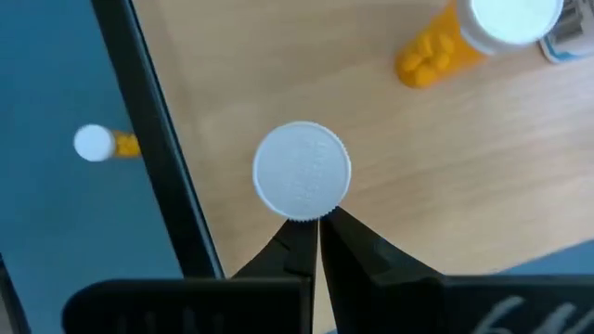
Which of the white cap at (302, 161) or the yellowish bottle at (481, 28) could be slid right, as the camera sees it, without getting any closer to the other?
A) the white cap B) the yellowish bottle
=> B) the yellowish bottle
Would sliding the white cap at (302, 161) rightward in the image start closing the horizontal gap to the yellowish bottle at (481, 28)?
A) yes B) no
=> A) yes
